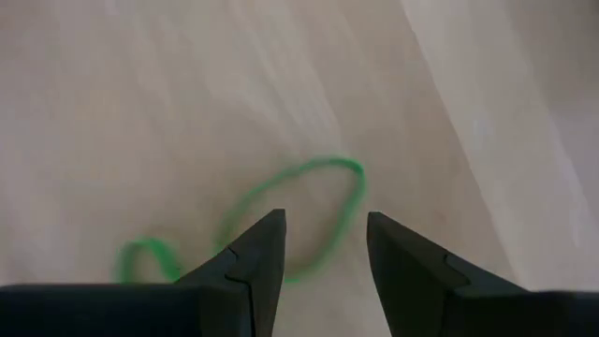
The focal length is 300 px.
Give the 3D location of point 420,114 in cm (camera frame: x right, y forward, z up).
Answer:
(5.4, 13.6, 2.5)

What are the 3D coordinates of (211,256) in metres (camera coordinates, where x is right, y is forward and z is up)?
(-0.038, 0.128, -0.037)

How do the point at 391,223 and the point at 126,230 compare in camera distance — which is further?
the point at 126,230

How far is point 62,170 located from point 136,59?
0.06 metres

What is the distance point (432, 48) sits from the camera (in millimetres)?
138

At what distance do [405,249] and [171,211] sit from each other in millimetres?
95

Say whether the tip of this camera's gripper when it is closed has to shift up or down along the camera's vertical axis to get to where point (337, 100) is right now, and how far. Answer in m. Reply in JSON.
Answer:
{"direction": "up", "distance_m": 0.049}

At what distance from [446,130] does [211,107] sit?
10.5cm

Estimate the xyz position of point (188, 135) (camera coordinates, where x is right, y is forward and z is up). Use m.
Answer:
(-0.048, 0.129, 0.015)

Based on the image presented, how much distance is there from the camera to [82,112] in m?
0.13

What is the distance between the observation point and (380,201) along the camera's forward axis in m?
0.13

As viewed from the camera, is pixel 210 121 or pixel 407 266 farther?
pixel 210 121

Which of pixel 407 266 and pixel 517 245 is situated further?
pixel 517 245

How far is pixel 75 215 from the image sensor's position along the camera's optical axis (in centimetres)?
12.4

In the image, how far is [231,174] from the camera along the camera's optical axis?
12.9 centimetres

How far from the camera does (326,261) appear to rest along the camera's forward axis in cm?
13.1

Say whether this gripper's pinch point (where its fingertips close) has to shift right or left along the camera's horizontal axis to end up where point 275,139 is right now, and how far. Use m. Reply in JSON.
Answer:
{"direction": "left", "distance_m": 0.022}

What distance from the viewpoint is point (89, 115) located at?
12.6 centimetres

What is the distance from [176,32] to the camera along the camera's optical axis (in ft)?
0.42

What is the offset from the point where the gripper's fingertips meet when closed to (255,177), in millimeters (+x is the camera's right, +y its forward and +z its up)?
(-31, 21, 15)

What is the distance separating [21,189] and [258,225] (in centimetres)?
10.8

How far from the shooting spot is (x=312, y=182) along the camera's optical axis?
0.433 ft

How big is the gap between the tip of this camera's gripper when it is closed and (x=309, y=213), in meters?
0.02

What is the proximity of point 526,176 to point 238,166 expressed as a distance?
132 millimetres

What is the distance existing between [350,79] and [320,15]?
0.03m
